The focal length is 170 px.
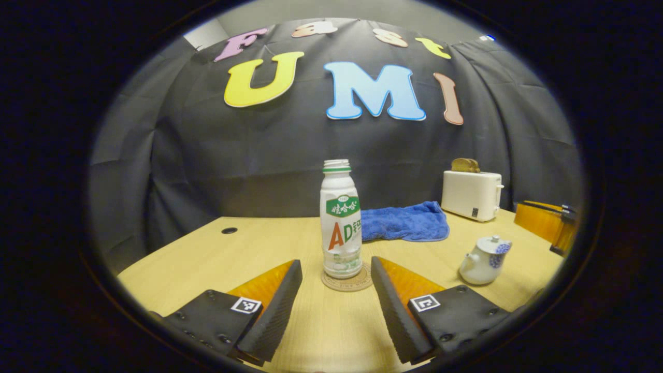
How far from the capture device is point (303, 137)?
1.604ft

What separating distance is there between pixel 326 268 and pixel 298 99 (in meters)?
0.54

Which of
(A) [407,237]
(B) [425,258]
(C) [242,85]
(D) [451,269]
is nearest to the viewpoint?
(D) [451,269]

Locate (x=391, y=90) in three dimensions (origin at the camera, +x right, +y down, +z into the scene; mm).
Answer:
(215, -389, 450)

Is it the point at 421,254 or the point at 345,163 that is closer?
the point at 345,163

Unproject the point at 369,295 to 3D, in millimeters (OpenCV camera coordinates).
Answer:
(56, 178, 188)

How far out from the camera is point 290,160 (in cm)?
50.5

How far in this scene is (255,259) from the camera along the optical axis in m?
0.29

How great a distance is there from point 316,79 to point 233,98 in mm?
319

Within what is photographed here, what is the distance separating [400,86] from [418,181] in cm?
40.3

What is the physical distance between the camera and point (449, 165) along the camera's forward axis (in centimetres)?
51.8

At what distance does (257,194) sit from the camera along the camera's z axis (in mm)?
531

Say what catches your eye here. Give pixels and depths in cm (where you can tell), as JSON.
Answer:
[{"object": "lidded teapot", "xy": [481, 255]}, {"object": "brown coaster", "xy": [347, 282], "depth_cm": 21.7}]

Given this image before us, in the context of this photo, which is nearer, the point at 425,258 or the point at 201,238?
the point at 425,258

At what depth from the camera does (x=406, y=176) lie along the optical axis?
522mm

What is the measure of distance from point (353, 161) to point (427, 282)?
45.9cm

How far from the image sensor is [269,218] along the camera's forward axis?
1.846ft

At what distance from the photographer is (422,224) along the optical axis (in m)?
0.38
